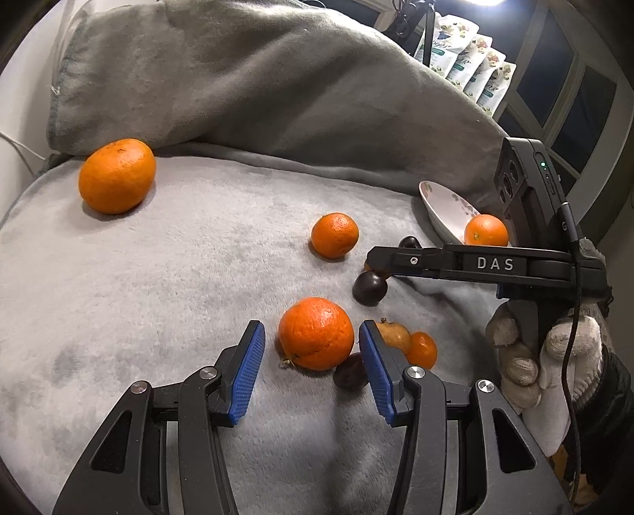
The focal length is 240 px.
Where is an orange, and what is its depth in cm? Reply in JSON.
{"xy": [316, 333], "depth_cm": 11.1}
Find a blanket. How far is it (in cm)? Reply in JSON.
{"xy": [106, 303], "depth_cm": 10.7}
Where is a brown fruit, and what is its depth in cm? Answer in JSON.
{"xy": [395, 333], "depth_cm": 13.9}
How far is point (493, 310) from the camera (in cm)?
22.5
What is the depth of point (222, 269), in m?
0.155
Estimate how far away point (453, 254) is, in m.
0.123
